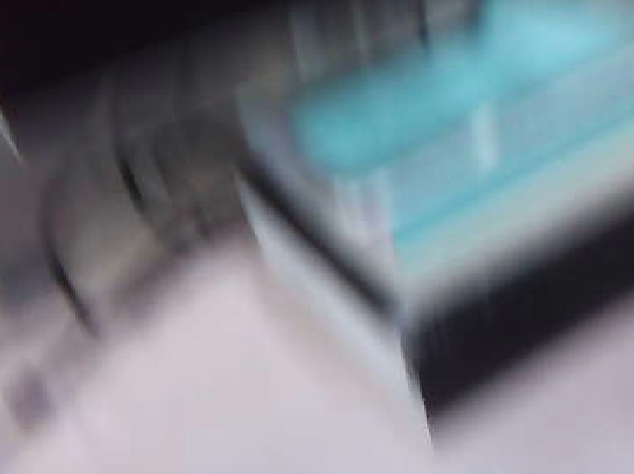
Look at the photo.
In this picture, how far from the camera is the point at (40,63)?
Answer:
335 millimeters.
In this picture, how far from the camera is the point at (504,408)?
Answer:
414 millimeters.
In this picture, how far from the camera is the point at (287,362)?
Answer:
483 millimeters.
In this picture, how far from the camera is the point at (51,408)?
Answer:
494 millimeters.
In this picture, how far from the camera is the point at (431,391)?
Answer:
396 millimeters.
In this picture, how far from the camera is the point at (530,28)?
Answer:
556 millimeters.
